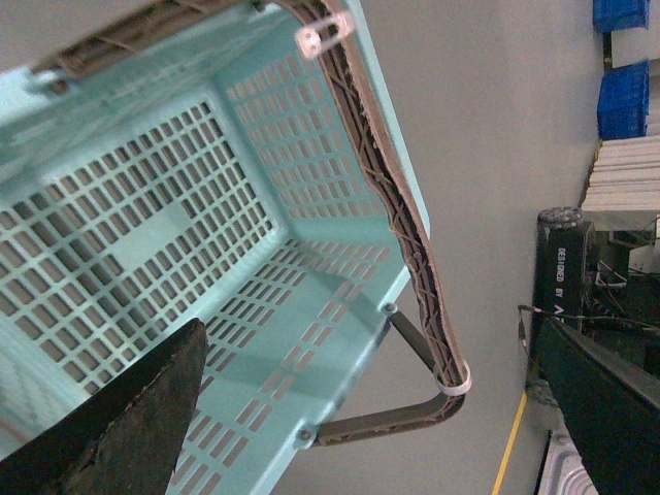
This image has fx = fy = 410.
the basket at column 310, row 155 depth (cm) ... 45.5
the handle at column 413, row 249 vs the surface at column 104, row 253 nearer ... handle at column 413, row 249
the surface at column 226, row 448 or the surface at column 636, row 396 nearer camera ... surface at column 636, row 396
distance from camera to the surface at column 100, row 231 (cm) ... 38.5
